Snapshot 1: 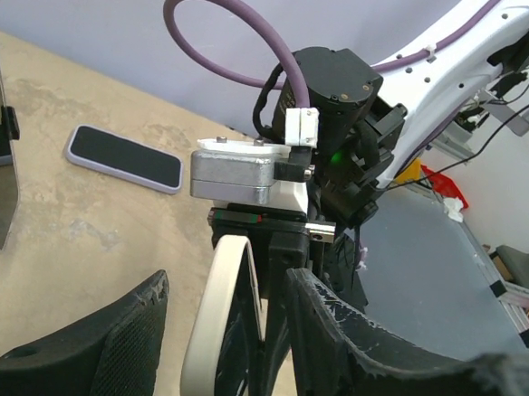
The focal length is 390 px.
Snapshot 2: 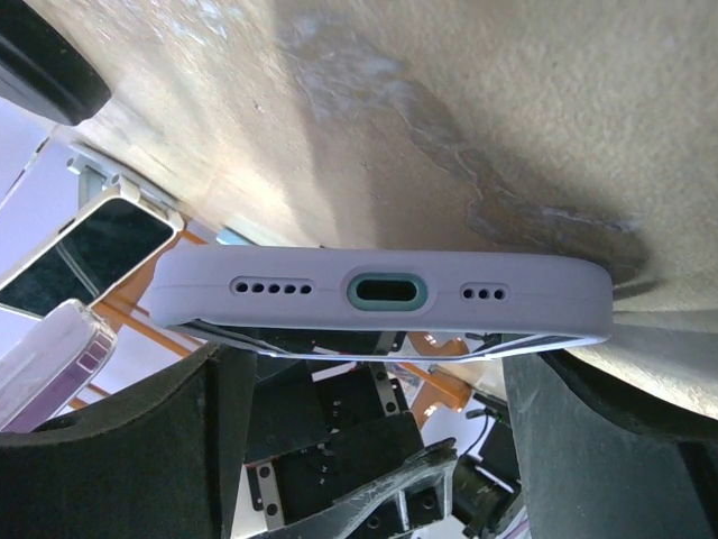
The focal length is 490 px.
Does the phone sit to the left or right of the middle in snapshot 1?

left

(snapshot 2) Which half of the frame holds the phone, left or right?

left

